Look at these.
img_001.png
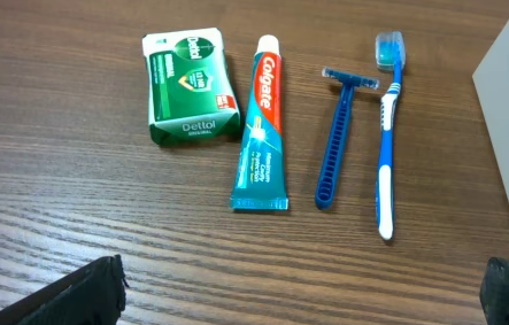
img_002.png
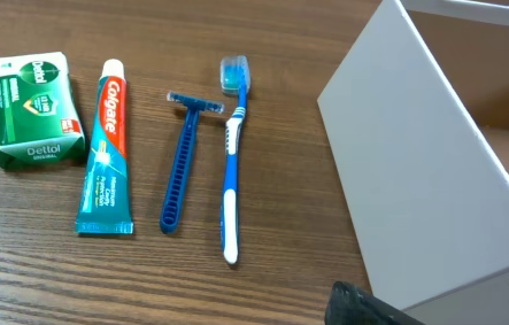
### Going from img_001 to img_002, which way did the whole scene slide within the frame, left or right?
left

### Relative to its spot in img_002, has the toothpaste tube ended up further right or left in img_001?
right

